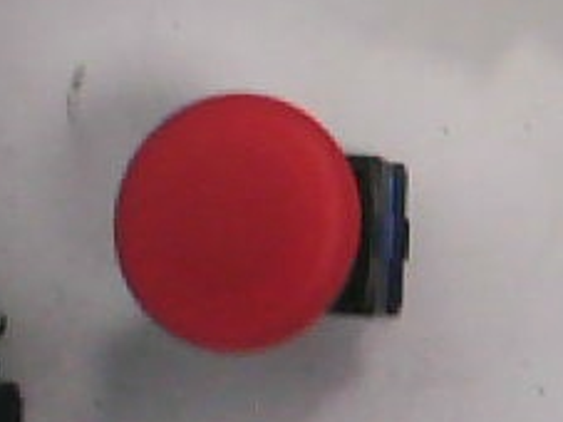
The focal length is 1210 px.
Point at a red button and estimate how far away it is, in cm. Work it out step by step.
Location: (239, 217)
Endpoints: (238, 95), (238, 351)
Apparent span = 351 - 95 = 256 px
True span ~ 3.9 cm
Distance from the camera = focal length * true span / apparent span = 1210 * 3.9 / 256 = 18.4 cm
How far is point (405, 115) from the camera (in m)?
0.260
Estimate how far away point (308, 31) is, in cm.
26.6
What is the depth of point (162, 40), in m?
0.270
